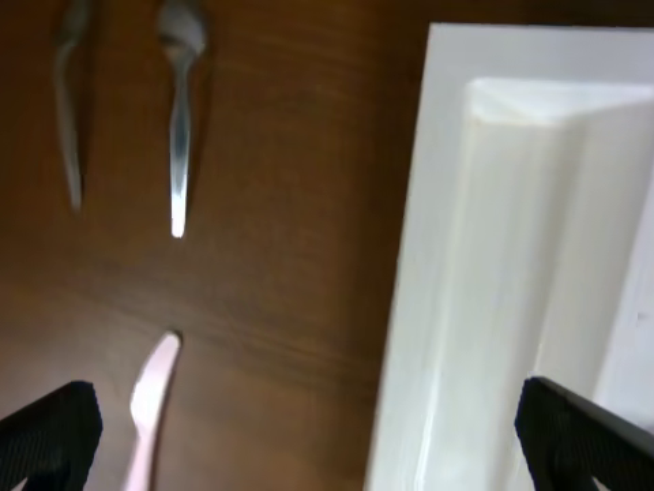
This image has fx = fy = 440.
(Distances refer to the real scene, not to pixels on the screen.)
> Distance of point (334, 397) relative to point (290, 38)?
Around 8.2 in.
> Estimate how far from the lens point (251, 330) is.
It's about 10.9 in away.
> Quick one: depth of point (183, 322)?
Its depth is about 11.2 in.
> distance camera point (72, 396)
Point (72, 396) sits about 3.3 in away.
